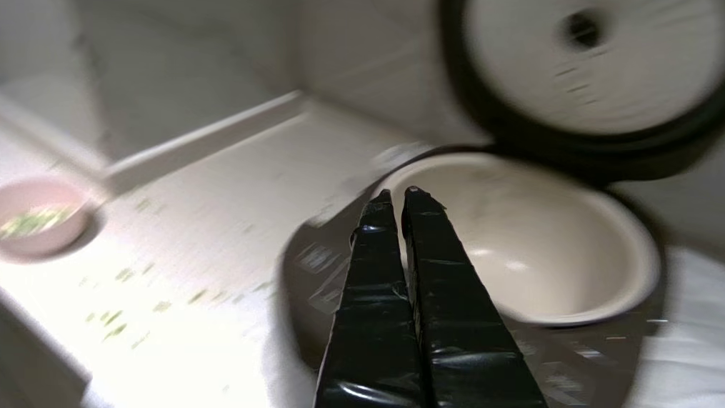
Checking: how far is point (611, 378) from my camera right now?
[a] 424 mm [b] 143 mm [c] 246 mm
[c] 246 mm
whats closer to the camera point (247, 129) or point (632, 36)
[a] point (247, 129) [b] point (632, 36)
[b] point (632, 36)
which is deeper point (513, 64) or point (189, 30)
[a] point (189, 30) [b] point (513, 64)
[a] point (189, 30)
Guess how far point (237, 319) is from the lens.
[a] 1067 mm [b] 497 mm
[b] 497 mm
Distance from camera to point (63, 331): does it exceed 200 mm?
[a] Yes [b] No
[a] Yes
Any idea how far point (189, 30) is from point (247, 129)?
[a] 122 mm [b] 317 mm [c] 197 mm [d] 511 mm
[c] 197 mm
